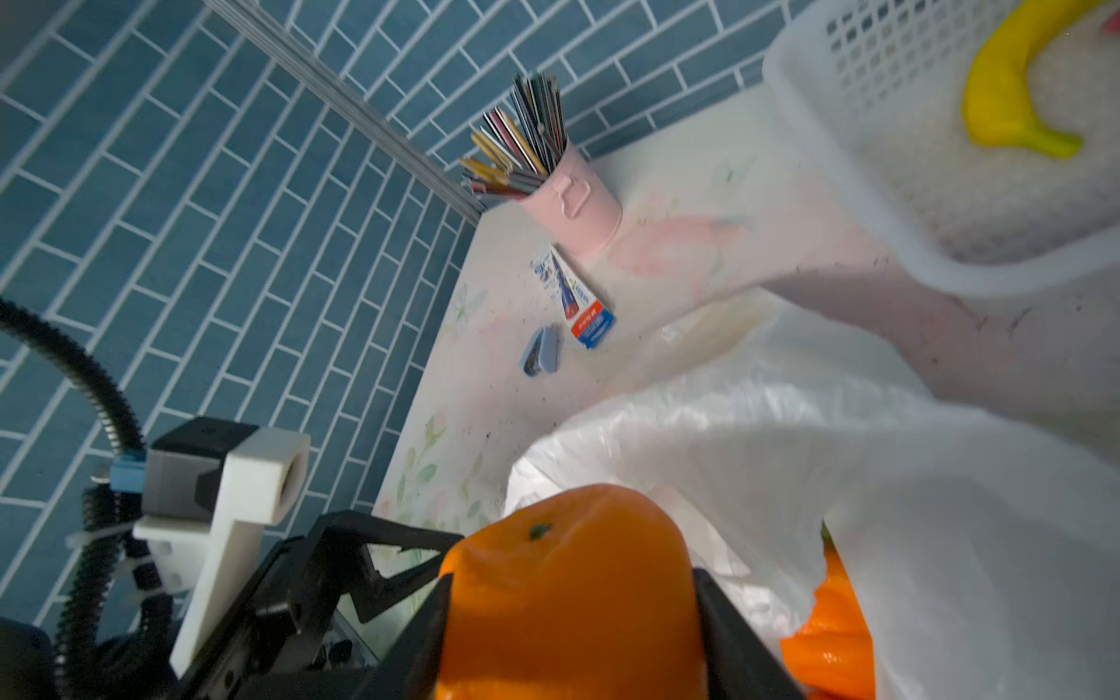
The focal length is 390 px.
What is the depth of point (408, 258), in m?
0.768
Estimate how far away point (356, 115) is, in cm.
68.9
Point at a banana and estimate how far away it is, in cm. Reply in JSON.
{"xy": [1001, 120], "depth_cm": 26.0}
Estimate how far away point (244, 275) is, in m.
0.585
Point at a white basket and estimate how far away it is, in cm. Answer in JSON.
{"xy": [997, 224], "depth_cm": 26.0}
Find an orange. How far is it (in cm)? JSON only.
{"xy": [573, 616], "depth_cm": 7.1}
